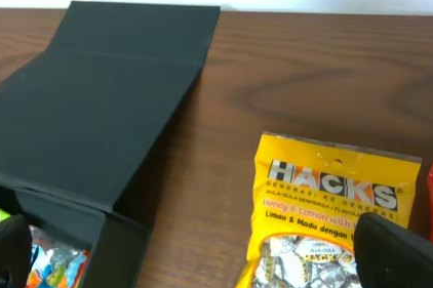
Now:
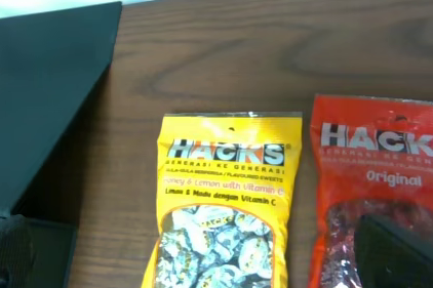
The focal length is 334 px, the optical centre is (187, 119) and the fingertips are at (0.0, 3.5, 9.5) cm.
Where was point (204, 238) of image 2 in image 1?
[303, 272]
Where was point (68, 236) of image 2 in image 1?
[142, 238]
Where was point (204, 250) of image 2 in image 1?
[299, 284]
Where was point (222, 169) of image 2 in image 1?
[329, 202]
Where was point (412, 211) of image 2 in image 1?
out of view
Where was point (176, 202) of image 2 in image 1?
[278, 228]
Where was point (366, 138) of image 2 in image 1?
out of view
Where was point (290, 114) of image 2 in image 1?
[407, 157]
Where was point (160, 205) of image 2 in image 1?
[258, 228]
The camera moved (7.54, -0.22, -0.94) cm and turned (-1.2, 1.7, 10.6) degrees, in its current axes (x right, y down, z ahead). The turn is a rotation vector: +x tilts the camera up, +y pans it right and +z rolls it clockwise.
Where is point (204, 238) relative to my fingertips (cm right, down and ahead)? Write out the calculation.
In image 1: (303, 272)
Lens distortion: small
With the camera's turn undone = (303, 272) rotated by (1.2, -1.7, -10.6) degrees = (316, 240)
Disparity in x = 316 - 204 = 112 px
Pixels from centre = 316 - 187 = 129 px
Depth = (focal length * move right - pixels from centre * move ahead) / disparity = (334 * 7.54 - 129 * (-0.94)) / 112 = (2518.36 - (-121.26)) / 112 = 2639.62 / 112 = 23.6 cm
Right of the camera = (x - centre x) * depth / focal length = (204 - 187) * 23.6 / 334 = 1.2 cm
Down from the camera = (y - centre y) * depth / focal length = (238 - 119) * 23.6 / 334 = 8.4 cm
Offset = (right, down, depth) - fingertips = (1.2, 8.4, 23.6) - (0.0, 3.5, 9.5) = (1.2, 4.9, 14.1) cm
Between the fingers? no
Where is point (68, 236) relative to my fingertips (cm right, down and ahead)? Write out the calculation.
In image 1: (142, 238)
Lens distortion: small
With the camera's turn undone = (142, 238) rotated by (1.2, -1.7, -10.6) degrees = (154, 238)
Disparity in x = 154 - 68 = 86 px
Pixels from centre = 154 - 187 = -33 px
Depth = (focal length * move right - pixels from centre * move ahead) / disparity = (334 * 7.54 - (-33) * (-0.94)) / 86 = (2518.36 - 31.02) / 86 = 2487.34 / 86 = 28.9 cm
Right of the camera: about -10.5 cm
Down from the camera: about 10.2 cm
Offset = (right, down, depth) - fingertips = (-10.5, 10.2, 28.9) - (0.0, 3.5, 9.5) = (-10.5, 6.7, 19.4) cm
Between the fingers? no
